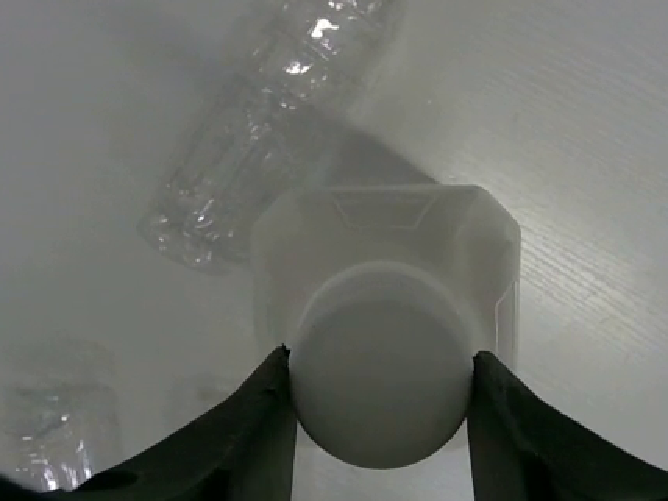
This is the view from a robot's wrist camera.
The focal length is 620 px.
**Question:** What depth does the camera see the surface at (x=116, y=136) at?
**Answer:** Approx. 14 in

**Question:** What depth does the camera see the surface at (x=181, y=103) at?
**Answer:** Approx. 14 in

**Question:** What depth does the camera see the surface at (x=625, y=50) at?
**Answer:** Approx. 13 in

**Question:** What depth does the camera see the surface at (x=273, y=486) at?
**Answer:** Approx. 4 in

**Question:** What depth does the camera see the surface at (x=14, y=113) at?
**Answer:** Approx. 14 in

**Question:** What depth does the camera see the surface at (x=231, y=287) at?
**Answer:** Approx. 14 in

